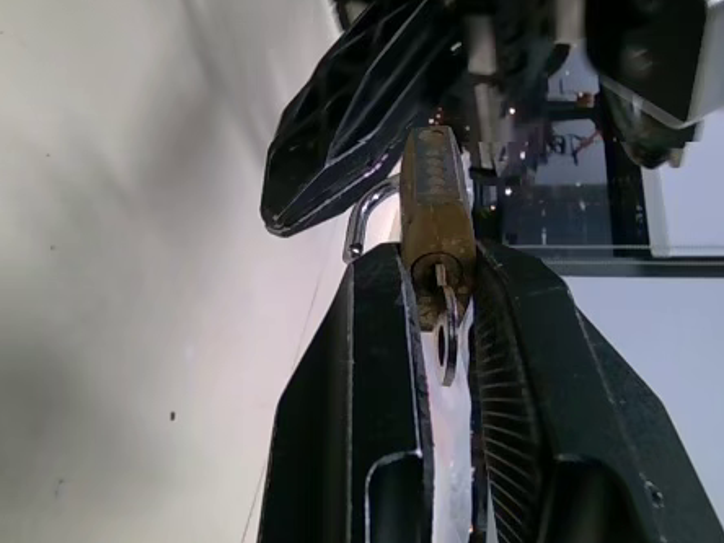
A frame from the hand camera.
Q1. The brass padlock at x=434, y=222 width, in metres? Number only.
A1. 0.011

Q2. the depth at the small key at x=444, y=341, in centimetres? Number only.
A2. 9.6

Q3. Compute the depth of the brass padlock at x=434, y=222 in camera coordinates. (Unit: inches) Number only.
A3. 3.8

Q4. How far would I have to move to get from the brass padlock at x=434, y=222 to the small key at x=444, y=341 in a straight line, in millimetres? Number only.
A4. 18

